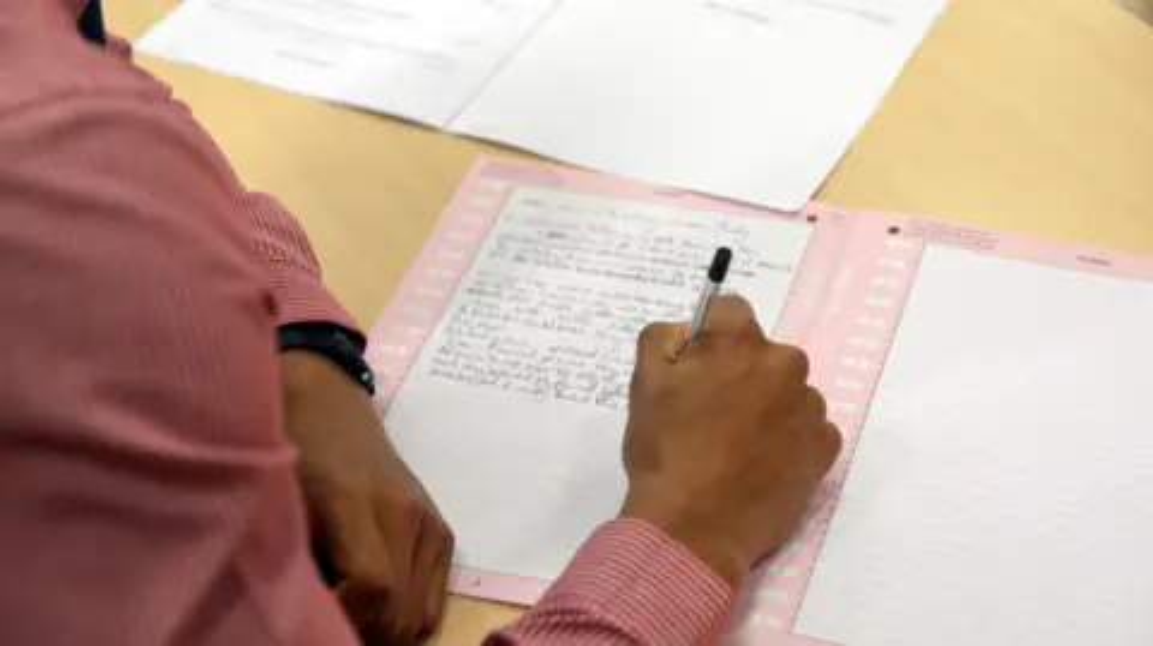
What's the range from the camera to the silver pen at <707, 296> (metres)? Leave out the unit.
1.366
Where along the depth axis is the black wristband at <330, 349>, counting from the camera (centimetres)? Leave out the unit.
142.6
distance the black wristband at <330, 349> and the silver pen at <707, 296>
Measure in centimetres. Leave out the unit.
21.7
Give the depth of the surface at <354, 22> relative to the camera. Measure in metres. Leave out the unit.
1.742
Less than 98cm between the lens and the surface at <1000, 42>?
No
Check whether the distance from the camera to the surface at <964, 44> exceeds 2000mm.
No
